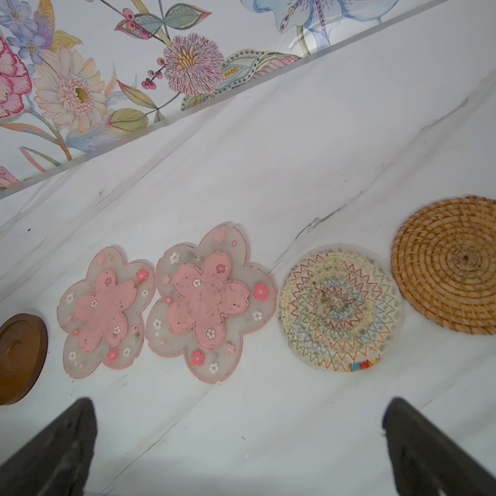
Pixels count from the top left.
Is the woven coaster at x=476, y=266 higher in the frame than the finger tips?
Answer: Yes.
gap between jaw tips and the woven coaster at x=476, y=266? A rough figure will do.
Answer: 24 cm.
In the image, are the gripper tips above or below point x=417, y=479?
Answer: Above.
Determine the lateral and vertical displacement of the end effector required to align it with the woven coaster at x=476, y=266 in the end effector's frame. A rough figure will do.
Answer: Right: 19 cm; down: 3 cm.
